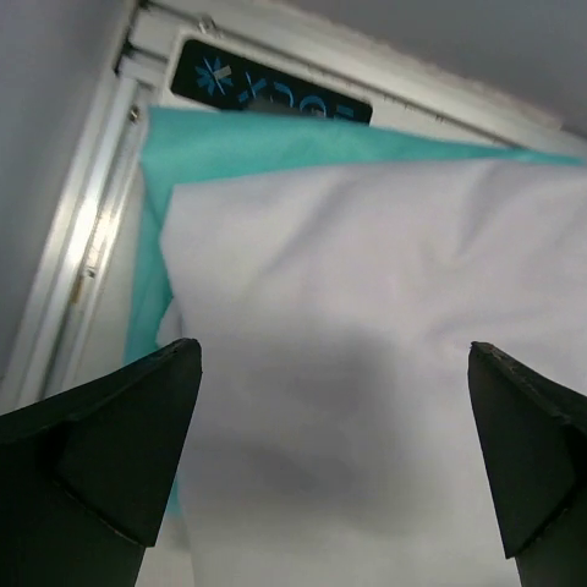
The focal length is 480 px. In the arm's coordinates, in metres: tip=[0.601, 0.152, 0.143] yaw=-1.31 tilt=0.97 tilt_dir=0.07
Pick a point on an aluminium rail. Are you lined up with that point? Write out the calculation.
Aluminium rail: at (72, 281)
Going straight down, the gripper lands at: (295, 343)
Gap right in the image ≈ -0.113 m
Gap up in the image ≈ 0.032 m
Image right, in the arm's axes = (cos(yaw), sin(yaw)) = (cos(-1.31), sin(-1.31)) = (0.258, -0.966)
Image up, in the arm's axes = (-sin(yaw), cos(yaw)) = (0.966, 0.258)
Move = gap right × image right + gap up × image up = -0.113 × (0.258, -0.966) + 0.032 × (0.966, 0.258) = (0.002, 0.117) m
New position = tip + move = (0.601, 0.152) + (0.002, 0.117) = (0.603, 0.269) m
Distance to move = √(0.002² + 0.117²) = 0.117 m
Lined up (within 0.02 m)? 0.117 ≥ 0.02, so no
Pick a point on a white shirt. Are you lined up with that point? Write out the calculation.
White shirt: at (383, 318)
Going straight down, the gripper lands at: (295, 343)
Gap right in the image ≈ 0.042 m
Gap up in the image ≈ 0.011 m
Image right, in the arm's axes = (cos(yaw), sin(yaw)) = (cos(-1.31), sin(-1.31)) = (0.258, -0.966)
Image up, in the arm's axes = (-sin(yaw), cos(yaw)) = (0.966, 0.258)
Move = gap right × image right + gap up × image up = 0.042 × (0.258, -0.966) + 0.011 × (0.966, 0.258) = (0.021, -0.038) m
New position = tip + move = (0.601, 0.152) + (0.021, -0.038) = (0.622, 0.114) m
Distance to move = √(0.021² + (-0.038)²) = 0.043 m
Lined up (within 0.02 m)? 0.043 ≥ 0.02, so no
